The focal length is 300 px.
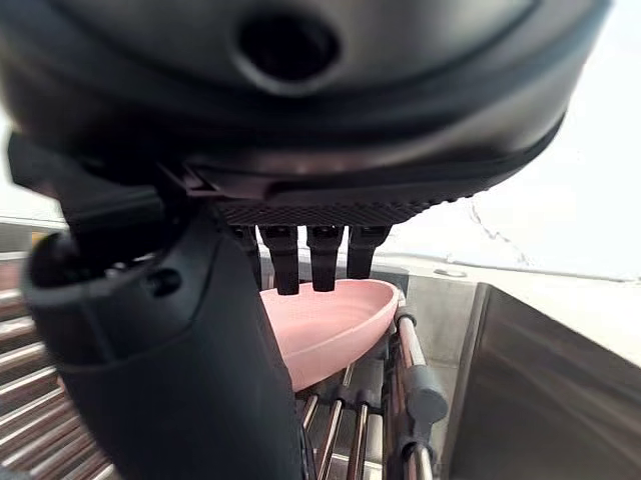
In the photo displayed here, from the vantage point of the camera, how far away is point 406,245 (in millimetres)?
471

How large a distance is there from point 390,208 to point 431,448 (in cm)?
6.7

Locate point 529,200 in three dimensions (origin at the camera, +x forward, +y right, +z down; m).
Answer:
(0.415, 0.289, -0.070)

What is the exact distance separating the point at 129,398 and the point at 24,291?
0.022 meters

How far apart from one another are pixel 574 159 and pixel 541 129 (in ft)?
1.489

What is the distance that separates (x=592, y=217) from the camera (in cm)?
39.6

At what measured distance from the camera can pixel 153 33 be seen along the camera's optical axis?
3.8 cm

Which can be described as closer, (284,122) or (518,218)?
(284,122)

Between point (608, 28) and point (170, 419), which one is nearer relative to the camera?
point (170, 419)

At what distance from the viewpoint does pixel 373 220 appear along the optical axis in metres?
0.087

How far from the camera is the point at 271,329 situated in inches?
3.01

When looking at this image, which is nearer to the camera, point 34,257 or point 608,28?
point 34,257

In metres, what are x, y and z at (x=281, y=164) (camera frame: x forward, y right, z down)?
(0.053, -0.007, -0.015)

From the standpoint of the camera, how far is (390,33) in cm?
3.9

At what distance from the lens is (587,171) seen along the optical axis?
1.275 feet

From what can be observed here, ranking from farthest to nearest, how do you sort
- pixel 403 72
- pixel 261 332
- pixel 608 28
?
pixel 608 28
pixel 261 332
pixel 403 72

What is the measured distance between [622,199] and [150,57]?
1.763ft

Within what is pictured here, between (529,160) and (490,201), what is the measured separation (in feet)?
1.390

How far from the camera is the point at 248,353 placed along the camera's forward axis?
60 millimetres

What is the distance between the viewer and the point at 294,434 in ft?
0.248

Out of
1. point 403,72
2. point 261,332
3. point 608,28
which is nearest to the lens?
point 403,72

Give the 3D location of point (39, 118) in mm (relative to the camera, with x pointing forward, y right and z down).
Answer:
(44, -41, -20)

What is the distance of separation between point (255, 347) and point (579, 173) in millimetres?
498
